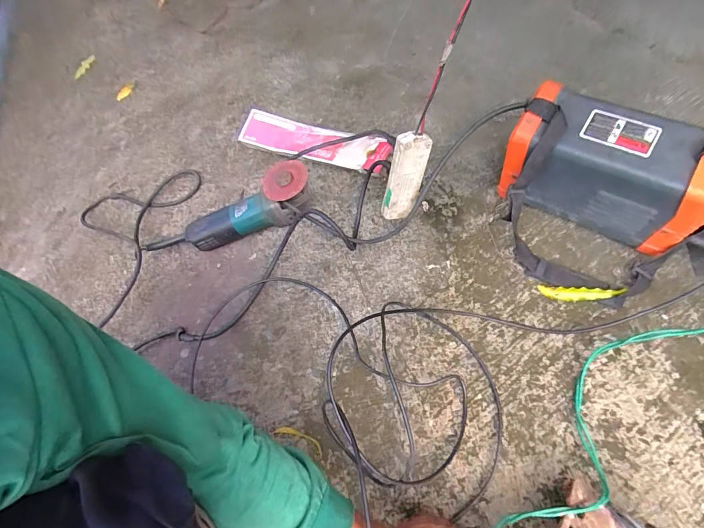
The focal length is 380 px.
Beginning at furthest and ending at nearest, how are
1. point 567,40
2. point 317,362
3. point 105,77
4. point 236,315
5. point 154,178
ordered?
point 105,77 > point 154,178 > point 567,40 > point 236,315 > point 317,362

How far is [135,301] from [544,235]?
2.527 feet

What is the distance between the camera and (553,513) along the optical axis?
1.362 feet

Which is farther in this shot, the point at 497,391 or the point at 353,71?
the point at 353,71

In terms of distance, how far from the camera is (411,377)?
573 mm

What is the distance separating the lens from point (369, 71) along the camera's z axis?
88.9 cm

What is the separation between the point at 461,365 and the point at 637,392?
0.748 ft

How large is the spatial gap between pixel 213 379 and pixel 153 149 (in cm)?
62.5

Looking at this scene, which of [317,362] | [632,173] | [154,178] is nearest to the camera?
[632,173]

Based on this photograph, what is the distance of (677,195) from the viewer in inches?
17.96

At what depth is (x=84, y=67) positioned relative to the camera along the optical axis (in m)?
1.243

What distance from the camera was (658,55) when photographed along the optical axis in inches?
29.41

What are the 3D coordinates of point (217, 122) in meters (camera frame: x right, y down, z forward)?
(-0.321, -0.339, 0.919)

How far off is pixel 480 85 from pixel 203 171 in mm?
636

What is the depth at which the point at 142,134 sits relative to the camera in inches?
39.01

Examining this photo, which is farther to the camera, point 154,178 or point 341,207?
point 154,178

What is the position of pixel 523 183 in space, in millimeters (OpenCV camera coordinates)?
(244, -114, 546)

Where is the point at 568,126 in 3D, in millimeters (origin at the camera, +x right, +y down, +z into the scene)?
(284, -180, 504)

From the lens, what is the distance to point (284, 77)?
940 mm

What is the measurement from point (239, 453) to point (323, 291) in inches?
12.92

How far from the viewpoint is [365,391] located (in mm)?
578

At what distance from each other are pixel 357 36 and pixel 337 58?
0.315 ft

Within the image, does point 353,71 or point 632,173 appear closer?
point 632,173
